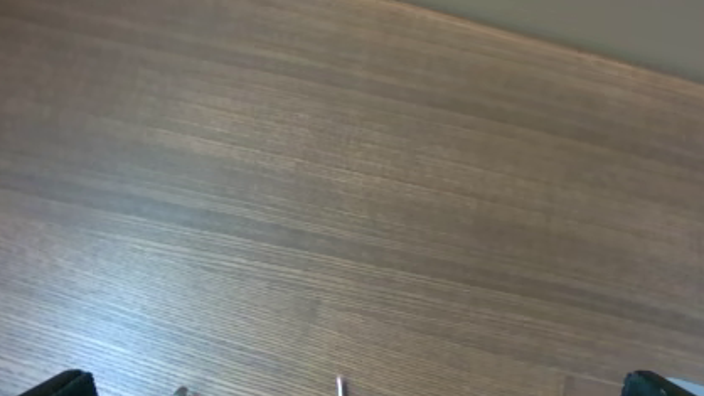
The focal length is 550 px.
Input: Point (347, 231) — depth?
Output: approximately 38.1 cm
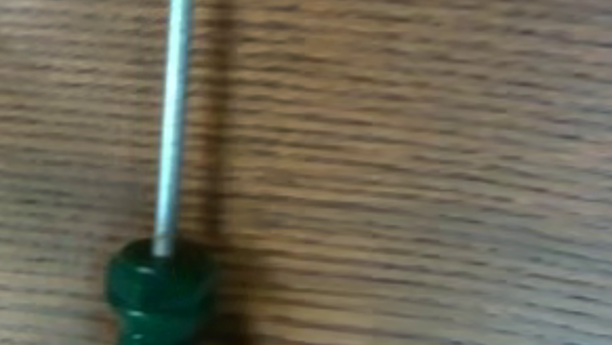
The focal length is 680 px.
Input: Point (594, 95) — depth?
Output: approximately 9.8 cm
